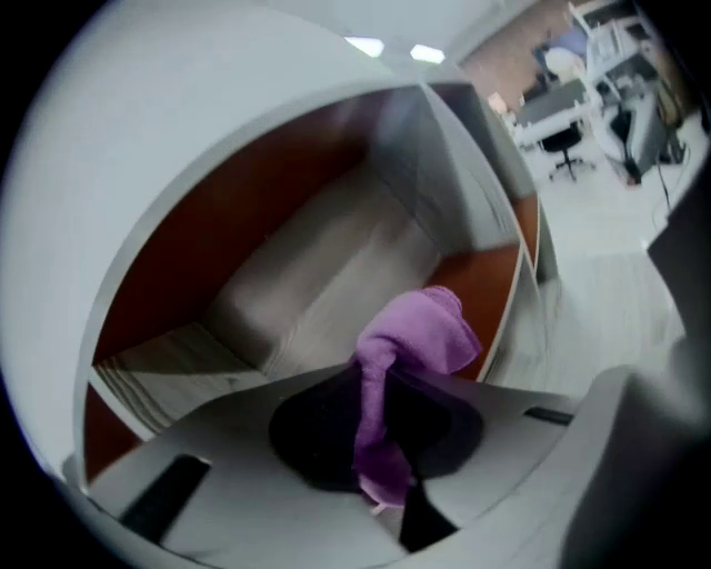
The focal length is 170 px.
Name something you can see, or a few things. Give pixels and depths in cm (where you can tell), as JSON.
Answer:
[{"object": "compartment floor", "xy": [333, 277], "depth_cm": 19.6}, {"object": "cloth", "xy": [414, 333]}]

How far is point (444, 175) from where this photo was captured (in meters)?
0.172

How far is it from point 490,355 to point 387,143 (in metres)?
0.263

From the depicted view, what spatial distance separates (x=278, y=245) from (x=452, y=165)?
8.68 inches

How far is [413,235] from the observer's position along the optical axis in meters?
0.252

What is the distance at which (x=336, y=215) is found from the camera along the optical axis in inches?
7.89

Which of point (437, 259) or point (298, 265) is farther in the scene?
point (437, 259)

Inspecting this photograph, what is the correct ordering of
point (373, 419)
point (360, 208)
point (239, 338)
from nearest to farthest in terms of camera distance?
point (373, 419) → point (239, 338) → point (360, 208)

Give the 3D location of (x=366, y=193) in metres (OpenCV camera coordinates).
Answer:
(0.008, -0.125, 0.220)

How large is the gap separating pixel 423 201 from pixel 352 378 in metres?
0.239

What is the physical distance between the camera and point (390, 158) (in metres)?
0.198

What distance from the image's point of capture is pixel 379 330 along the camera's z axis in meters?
0.103

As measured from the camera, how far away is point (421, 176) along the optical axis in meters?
0.193

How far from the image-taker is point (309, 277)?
0.184 m

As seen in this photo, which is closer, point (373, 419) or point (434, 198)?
point (373, 419)

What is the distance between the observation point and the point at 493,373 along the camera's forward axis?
1.101ft

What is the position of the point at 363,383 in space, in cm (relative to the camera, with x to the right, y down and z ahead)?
(0.2, 6.5, 9.8)

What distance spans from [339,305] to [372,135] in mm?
224
